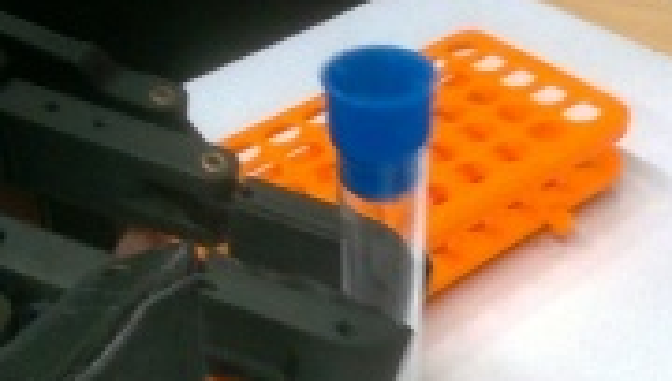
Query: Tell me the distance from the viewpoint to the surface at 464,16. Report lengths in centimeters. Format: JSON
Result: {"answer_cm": 57.0}
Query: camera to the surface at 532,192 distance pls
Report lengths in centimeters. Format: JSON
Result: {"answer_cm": 36.9}
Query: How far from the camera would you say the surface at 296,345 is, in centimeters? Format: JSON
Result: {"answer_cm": 13.7}
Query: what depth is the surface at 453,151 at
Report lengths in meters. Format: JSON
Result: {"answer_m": 0.369}
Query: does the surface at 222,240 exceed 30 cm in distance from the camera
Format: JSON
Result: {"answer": false}
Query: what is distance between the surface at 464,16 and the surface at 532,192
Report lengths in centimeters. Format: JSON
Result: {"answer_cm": 23.4}
